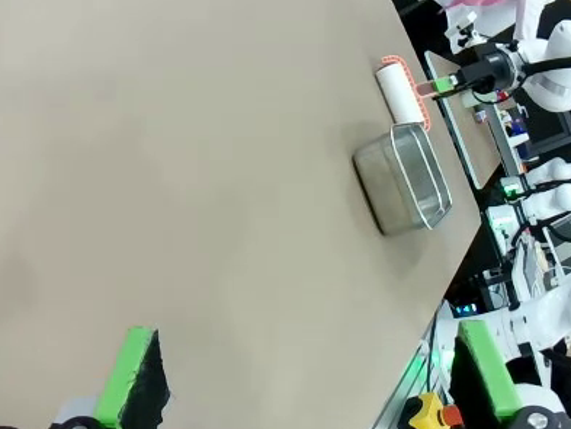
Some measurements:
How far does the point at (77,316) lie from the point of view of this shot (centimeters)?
~24 cm
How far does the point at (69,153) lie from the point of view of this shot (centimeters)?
~27 cm
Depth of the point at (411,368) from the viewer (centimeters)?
~92 cm
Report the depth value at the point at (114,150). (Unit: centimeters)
~30 cm
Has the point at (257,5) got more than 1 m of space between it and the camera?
no
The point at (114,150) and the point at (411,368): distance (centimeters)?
~78 cm
